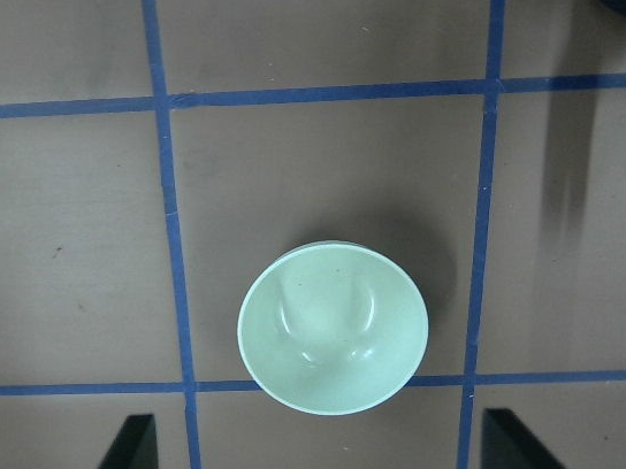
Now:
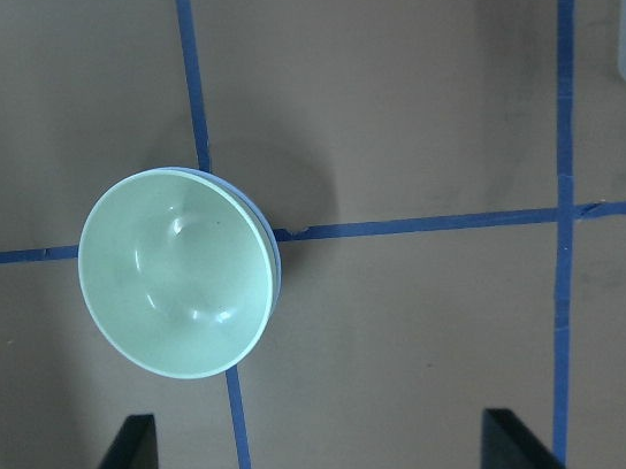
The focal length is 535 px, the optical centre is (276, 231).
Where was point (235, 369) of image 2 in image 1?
out of view
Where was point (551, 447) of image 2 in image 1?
[176, 327]
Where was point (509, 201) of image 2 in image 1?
[109, 89]
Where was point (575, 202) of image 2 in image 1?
[168, 92]
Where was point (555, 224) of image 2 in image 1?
[153, 113]
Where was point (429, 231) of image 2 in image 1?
[42, 116]
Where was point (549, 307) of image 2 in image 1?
[158, 193]
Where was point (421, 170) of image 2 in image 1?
[26, 55]
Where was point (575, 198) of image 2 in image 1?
[168, 88]
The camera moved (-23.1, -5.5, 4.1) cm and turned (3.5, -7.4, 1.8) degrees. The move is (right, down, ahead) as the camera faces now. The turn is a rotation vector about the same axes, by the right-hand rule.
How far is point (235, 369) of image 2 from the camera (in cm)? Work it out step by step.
In image 1: out of view, so can't triangulate
Depth by eye ≈ 42.9 cm
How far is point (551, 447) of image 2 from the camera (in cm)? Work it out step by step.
In image 1: (176, 327)
Lens distortion: small
Corrected for the turn = (176, 327) rotated by (-3.5, 7.4, -1.8) degrees = (249, 361)
Parallax in x = 249 - 551 = -302 px
Pixels from centre = 249 - 276 = -27 px
Depth = (focal length * move right - pixels from centre * move ahead) / parallax = (535 * (-23.1) - (-27) * 4.1) / (-302) = (-12358.5 - (-110.7)) / (-302) = -12247.8 / (-302) = 40.6 cm
